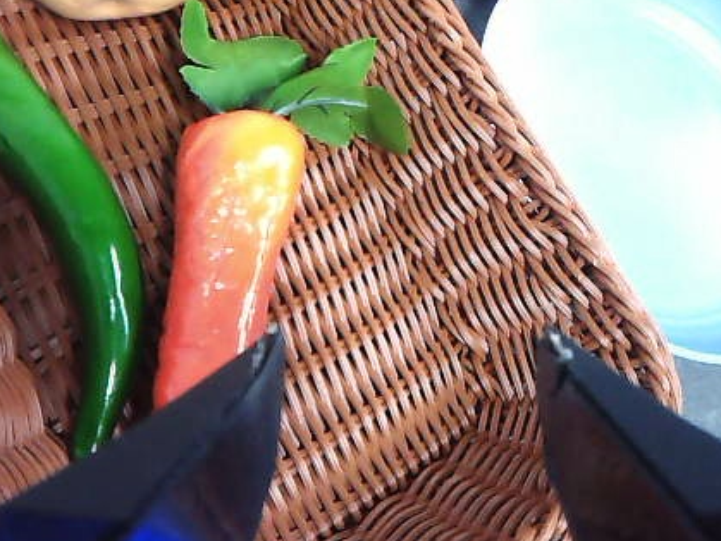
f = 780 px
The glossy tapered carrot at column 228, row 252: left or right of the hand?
left
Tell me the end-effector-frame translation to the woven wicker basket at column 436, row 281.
right by 0.009 meters, down by 0.056 meters and forward by 0.140 meters
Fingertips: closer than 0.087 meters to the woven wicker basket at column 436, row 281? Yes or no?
no
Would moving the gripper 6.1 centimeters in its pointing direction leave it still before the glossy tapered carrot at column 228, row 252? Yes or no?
yes
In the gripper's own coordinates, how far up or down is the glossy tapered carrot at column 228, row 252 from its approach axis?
down by 0.025 meters
